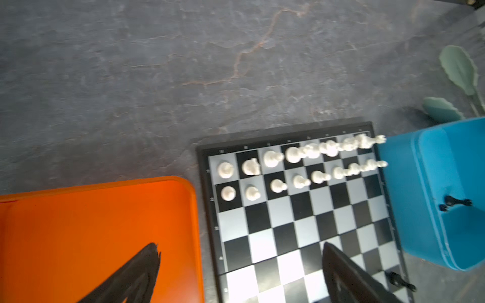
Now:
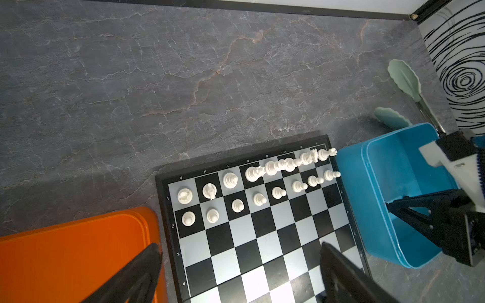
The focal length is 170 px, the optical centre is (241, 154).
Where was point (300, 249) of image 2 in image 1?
[337, 237]
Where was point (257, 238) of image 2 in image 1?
[294, 221]
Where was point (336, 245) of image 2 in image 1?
[372, 238]
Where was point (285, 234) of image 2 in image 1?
[323, 220]
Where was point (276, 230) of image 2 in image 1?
[314, 215]
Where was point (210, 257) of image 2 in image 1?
[247, 234]
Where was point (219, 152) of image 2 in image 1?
[258, 129]
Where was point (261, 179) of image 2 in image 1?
[302, 161]
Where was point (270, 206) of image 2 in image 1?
[309, 190]
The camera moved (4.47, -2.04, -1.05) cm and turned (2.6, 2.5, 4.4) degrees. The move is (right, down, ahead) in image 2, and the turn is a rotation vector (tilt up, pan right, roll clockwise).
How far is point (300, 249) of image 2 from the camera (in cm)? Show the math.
In image 1: (337, 237)
Lens distortion: small, but non-square pixels can throw off triangulation
Depth by eye ≈ 24.4 cm
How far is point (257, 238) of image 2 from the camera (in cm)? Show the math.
In image 1: (294, 221)
Lens distortion: small, but non-square pixels can throw off triangulation
Depth by eye ≈ 23.1 cm
